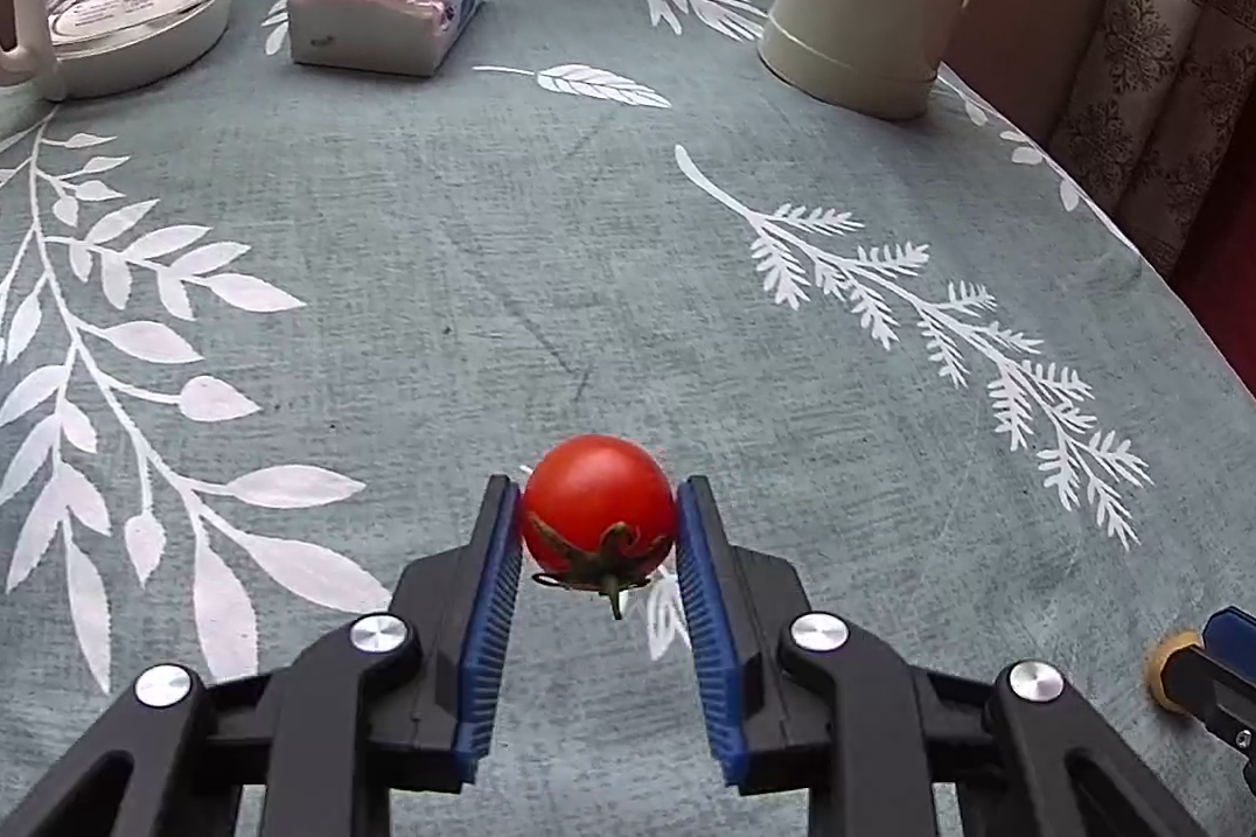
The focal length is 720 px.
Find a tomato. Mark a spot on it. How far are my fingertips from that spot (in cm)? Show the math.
Where the fingertips would meet: at (592, 507), depth ≈ 13.1 cm
Tomato: at (597, 501), depth ≈ 11.2 cm
Forward = object depth − fingertip depth = 11.2 − 13.1 = -1.9 cm
Right of the fingertips ≈ 0.1 cm
Down from the fingertips ≈ -0.6 cm
Distance = √(forward² + right² + down²) = √((-1.9)² + 0.1² + (-0.6)²) = 2.0 cm
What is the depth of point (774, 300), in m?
0.280
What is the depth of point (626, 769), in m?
0.151
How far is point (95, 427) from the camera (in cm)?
19.5
